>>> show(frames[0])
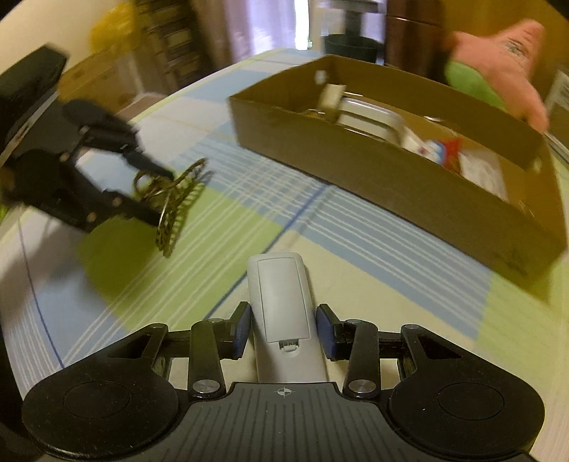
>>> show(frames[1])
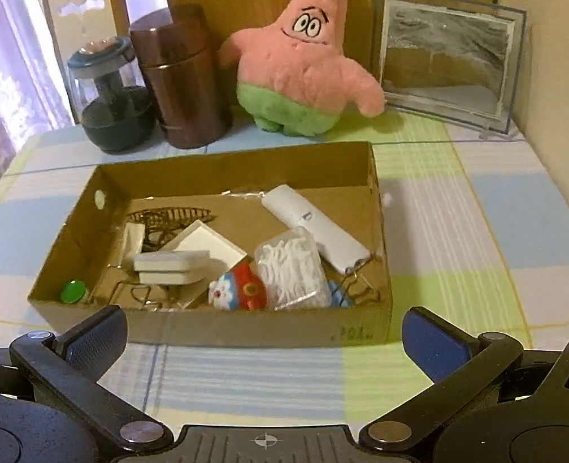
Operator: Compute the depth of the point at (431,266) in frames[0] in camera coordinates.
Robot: 18.0 cm
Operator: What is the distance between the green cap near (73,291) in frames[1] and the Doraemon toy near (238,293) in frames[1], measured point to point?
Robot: 19.0 cm
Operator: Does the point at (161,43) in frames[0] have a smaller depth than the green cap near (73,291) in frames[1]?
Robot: nope
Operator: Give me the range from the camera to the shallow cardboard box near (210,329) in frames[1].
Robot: 34.9 cm
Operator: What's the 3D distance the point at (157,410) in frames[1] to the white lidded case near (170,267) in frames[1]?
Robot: 13.0 cm
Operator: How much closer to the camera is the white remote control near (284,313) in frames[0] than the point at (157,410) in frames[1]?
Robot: 20.1 cm
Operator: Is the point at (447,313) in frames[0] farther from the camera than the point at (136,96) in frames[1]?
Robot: nope
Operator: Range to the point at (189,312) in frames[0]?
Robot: 17.5 cm
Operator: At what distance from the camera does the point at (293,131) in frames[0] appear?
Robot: 21.9 cm
